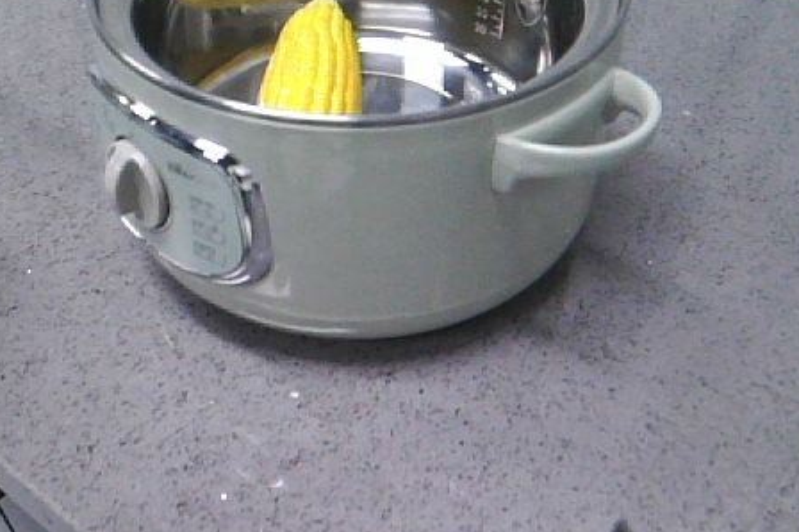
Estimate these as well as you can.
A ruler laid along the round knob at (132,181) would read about 4 centimetres.
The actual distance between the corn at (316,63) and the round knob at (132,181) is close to 11 centimetres.
